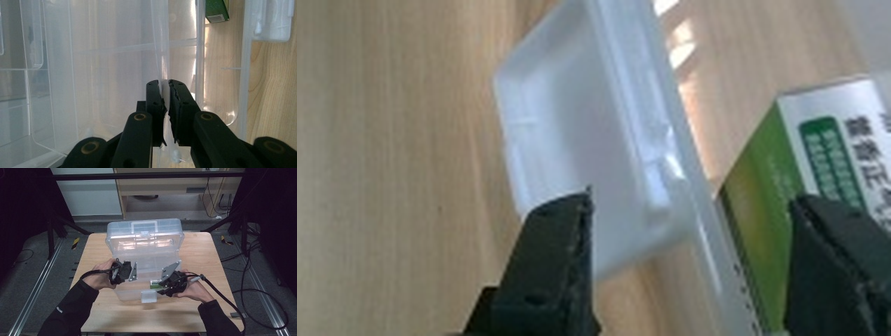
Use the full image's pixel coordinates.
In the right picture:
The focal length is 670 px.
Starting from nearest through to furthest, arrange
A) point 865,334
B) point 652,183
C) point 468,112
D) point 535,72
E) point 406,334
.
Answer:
point 865,334 → point 652,183 → point 535,72 → point 406,334 → point 468,112

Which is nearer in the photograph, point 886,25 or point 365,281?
point 365,281

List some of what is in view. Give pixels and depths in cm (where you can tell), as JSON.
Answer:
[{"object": "white latch", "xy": [591, 115], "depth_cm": 18.2}, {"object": "green carton", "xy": [855, 199]}]

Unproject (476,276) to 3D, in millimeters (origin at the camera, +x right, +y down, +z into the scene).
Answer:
(-40, 38, 233)

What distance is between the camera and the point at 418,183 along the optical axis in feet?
0.808

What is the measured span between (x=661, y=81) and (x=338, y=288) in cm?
14.3

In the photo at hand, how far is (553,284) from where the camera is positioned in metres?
0.078

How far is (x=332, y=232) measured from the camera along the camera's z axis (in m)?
0.239

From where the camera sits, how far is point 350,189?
0.805 feet

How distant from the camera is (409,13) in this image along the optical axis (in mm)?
275

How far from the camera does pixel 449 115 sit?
0.257m

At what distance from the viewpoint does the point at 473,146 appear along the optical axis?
0.252 metres

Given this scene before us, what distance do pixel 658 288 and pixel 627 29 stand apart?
104mm

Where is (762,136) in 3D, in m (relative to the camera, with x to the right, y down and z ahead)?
(0.043, -0.008, 0.166)

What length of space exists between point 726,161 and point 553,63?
0.282ft

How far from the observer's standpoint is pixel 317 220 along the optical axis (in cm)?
24.0

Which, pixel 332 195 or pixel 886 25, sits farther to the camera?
pixel 886 25

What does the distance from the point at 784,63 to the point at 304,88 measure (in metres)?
0.186
